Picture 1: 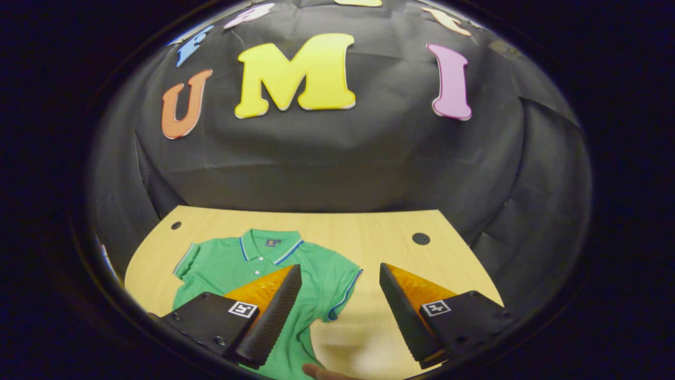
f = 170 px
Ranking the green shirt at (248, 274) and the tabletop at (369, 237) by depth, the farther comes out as the tabletop.
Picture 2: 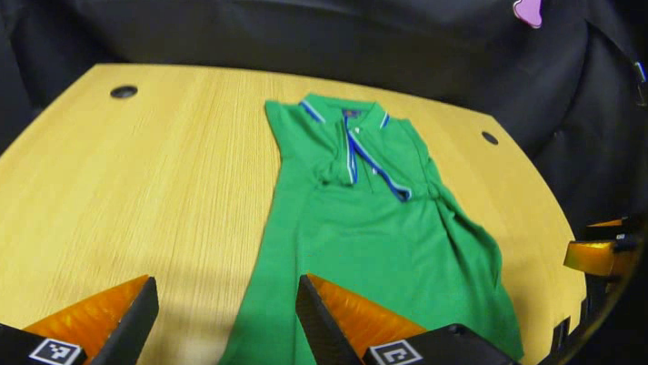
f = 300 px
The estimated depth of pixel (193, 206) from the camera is 11.2 inches.
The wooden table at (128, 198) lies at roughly 10.3 inches from the camera.
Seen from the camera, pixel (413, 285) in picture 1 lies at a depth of 3.8 inches.
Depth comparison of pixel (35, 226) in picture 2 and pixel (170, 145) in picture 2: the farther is pixel (170, 145) in picture 2.
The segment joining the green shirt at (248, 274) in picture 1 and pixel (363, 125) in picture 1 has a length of 19.8 inches.
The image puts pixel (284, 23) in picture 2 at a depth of 19.5 inches.
